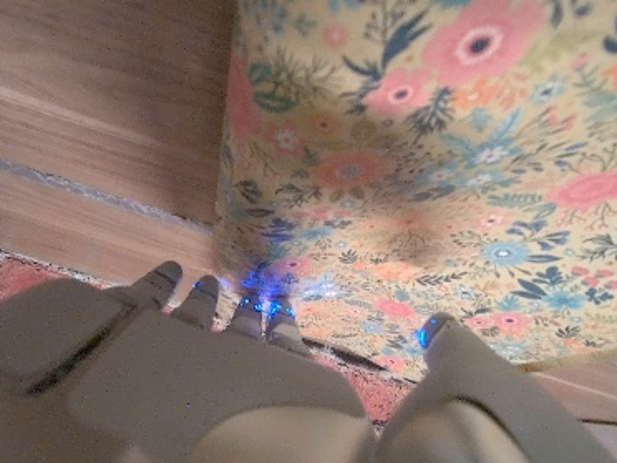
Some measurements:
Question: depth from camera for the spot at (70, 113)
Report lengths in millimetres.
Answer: I'd estimate 151 millimeters.

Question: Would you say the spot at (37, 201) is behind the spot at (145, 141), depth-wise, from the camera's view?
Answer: Yes

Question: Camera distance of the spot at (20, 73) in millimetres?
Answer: Roughly 135 millimeters.

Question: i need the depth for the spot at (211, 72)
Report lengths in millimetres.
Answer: I'd estimate 119 millimeters.

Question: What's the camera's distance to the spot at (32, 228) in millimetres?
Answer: Around 311 millimeters.

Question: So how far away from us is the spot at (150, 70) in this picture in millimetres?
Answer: I'd say 123 millimeters.

